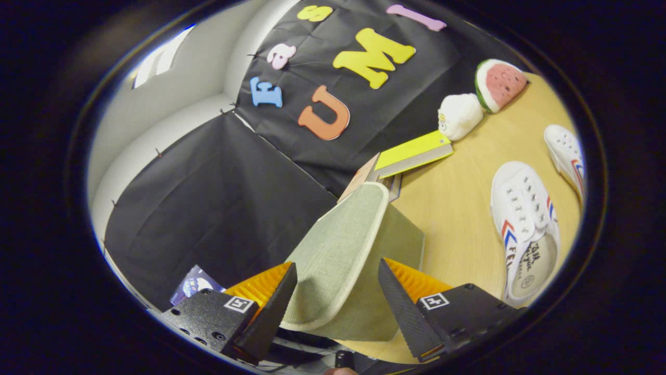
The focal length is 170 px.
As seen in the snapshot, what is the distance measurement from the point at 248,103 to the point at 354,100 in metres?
0.960

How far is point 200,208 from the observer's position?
790mm

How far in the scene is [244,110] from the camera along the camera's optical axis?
1.148 meters

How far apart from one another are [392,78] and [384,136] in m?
0.357

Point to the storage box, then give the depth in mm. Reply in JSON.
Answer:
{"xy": [403, 234], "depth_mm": 221}

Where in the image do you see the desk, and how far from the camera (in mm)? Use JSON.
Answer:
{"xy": [458, 208], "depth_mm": 261}

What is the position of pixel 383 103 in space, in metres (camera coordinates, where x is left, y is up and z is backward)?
(-0.225, 0.490, -0.697)

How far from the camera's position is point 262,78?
87.3 centimetres

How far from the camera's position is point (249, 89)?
0.991 meters

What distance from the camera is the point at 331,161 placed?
3.437 ft

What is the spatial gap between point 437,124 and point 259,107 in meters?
1.245

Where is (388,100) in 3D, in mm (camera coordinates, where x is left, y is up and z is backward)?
(-245, 504, -673)

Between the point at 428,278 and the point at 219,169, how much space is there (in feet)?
4.123

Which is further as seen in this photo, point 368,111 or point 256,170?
point 256,170

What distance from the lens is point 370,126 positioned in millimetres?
808

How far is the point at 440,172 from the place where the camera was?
0.414 meters

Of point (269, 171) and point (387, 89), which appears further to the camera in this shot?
point (269, 171)

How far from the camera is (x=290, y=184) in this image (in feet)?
3.579

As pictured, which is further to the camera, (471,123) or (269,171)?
(269,171)
